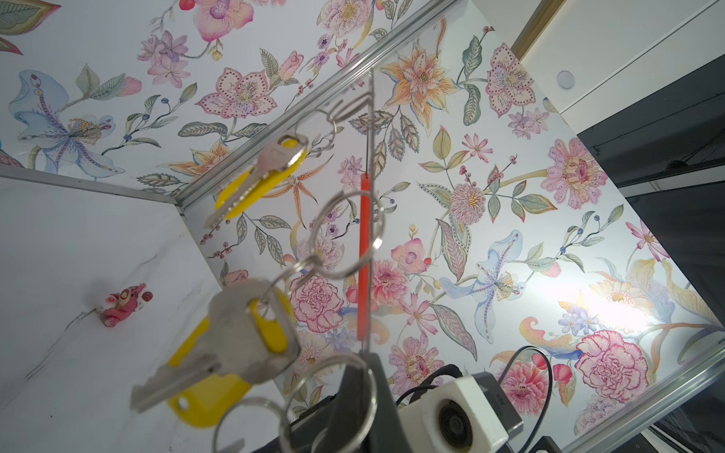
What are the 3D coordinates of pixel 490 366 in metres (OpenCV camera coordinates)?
(0.318, 0.323, 0.664)

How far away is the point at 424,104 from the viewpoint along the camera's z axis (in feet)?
2.334

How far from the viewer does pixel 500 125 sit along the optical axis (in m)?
0.692

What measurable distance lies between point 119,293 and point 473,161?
0.775 meters

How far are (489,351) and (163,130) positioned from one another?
87.7 cm

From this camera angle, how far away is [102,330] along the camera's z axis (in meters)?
0.376

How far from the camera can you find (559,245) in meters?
0.665

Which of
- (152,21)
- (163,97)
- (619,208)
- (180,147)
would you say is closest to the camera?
(152,21)

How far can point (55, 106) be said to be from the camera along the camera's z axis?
39.7 centimetres

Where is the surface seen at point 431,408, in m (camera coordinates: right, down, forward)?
(0.039, 0.096, 0.153)

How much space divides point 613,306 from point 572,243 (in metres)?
0.167

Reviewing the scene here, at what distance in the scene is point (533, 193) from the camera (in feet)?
2.219

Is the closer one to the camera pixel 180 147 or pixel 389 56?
pixel 180 147

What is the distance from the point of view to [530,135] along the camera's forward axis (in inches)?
26.93

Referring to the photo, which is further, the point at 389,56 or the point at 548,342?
the point at 389,56

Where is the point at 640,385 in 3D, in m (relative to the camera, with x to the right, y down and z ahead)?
(0.659, 0.352, 0.635)

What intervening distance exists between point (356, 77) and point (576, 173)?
61.8 centimetres

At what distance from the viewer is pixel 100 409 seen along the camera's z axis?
1.076 ft

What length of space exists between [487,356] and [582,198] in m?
0.442

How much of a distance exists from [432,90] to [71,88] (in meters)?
0.718

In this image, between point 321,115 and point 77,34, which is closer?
point 77,34

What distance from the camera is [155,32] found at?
1.286 feet

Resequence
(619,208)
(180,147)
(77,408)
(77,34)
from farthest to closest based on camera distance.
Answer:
(619,208), (180,147), (77,34), (77,408)
